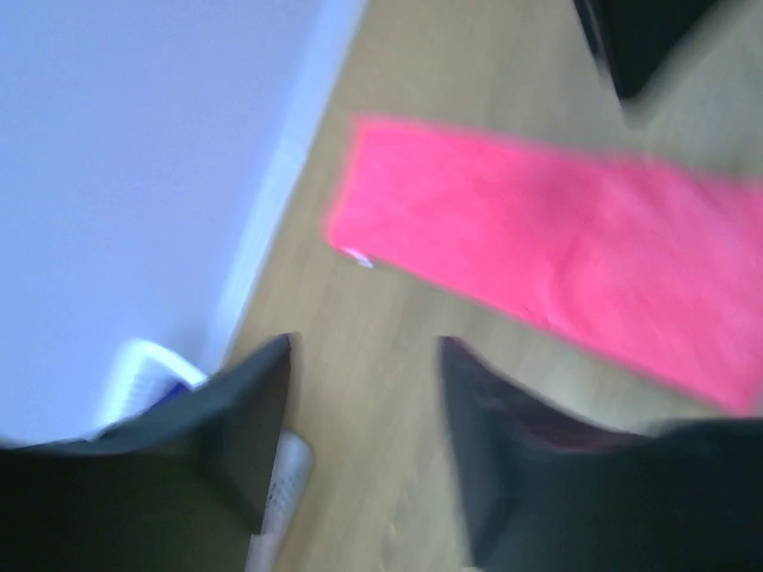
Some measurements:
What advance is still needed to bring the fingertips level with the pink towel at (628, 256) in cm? 16.3
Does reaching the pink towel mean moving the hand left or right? right
